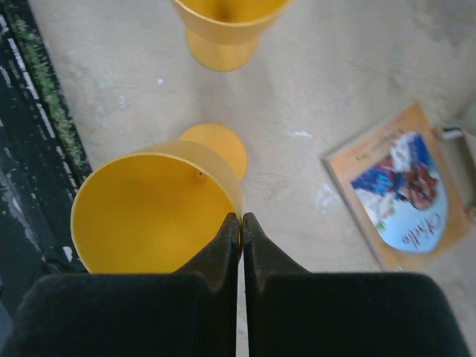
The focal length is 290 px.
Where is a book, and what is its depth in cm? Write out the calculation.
Location: (392, 176)
Edges: (356, 219), (448, 170)
Apparent size = sqrt((448 - 356)**2 + (219 - 170)**2) = 104 px
Actual size ~ 13.3 cm
Depth = focal length * actual size / apparent size = 290 * 13.3 / 104 = 37.1 cm
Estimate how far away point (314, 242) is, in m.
0.366
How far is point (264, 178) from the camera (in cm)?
34.0
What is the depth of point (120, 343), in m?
0.030
